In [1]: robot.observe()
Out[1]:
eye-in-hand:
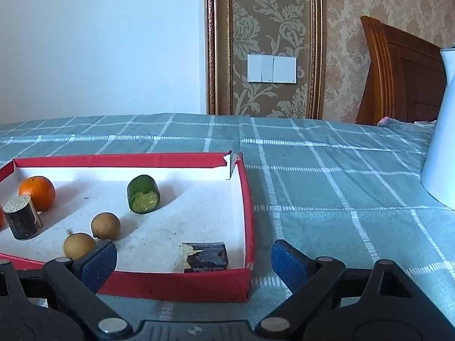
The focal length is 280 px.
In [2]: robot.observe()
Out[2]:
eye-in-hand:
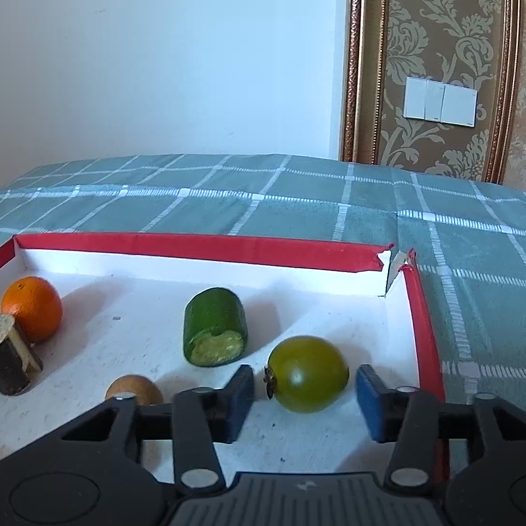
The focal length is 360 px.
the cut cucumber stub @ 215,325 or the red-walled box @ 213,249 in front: the cut cucumber stub
